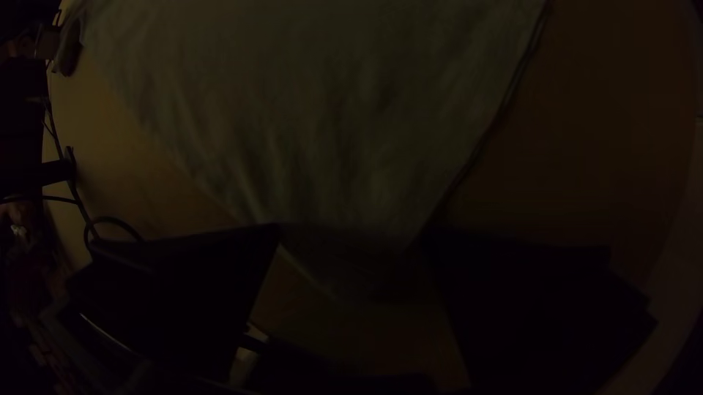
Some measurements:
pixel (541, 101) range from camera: 9.7cm
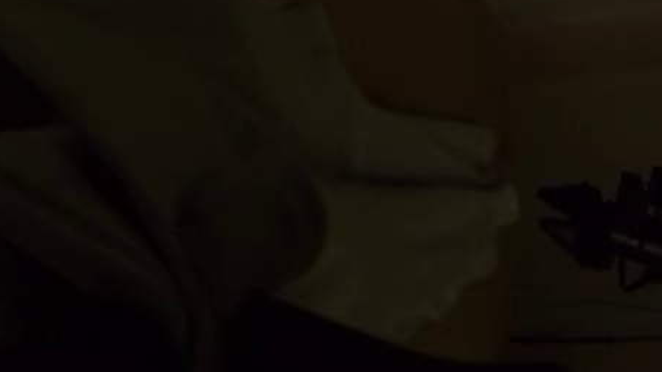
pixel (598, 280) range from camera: 155.1cm
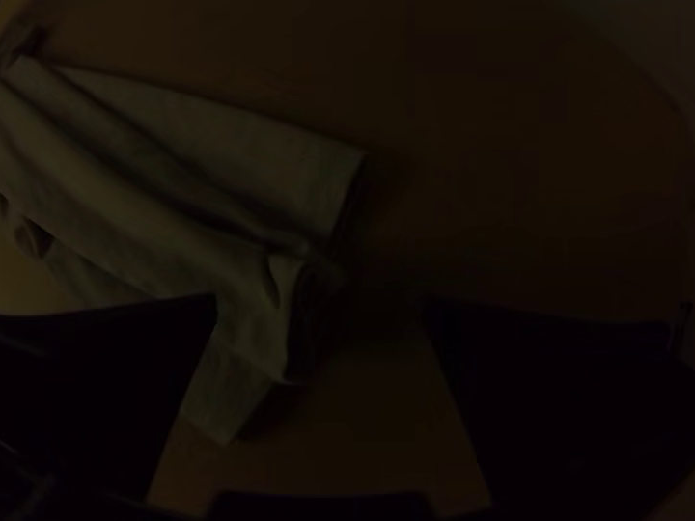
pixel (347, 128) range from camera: 17.6cm
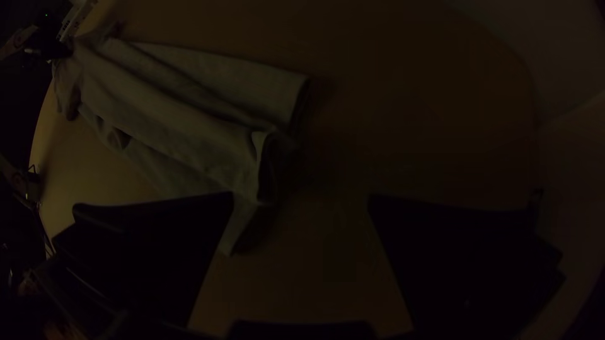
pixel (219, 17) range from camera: 23.7cm
